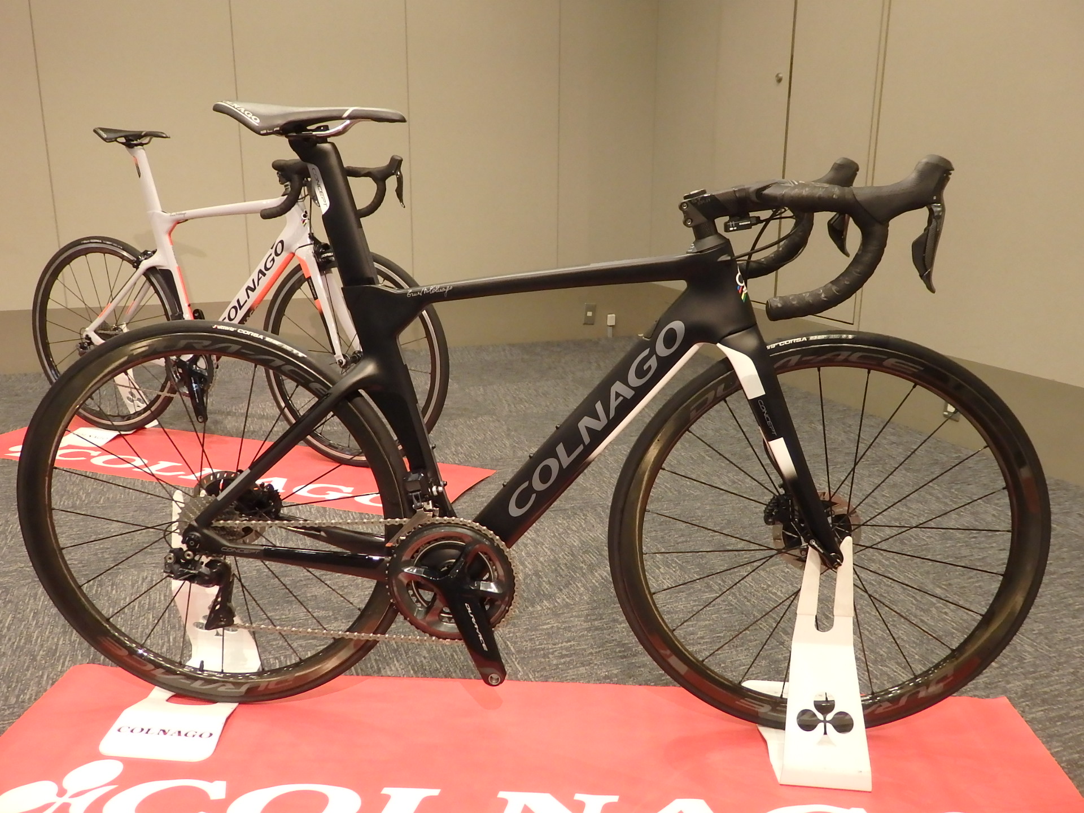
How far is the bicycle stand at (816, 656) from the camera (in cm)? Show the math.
Edges: (810, 548), (829, 788)
Actual size ≈ 39.1 cm
Apparent size = √((829 - 810)² + (788 - 548)²) = 241 px
Focal length ≈ 840 px
Distance = focal length × actual size / apparent size = 840 × 39.1 / 241 = 136.3 cm
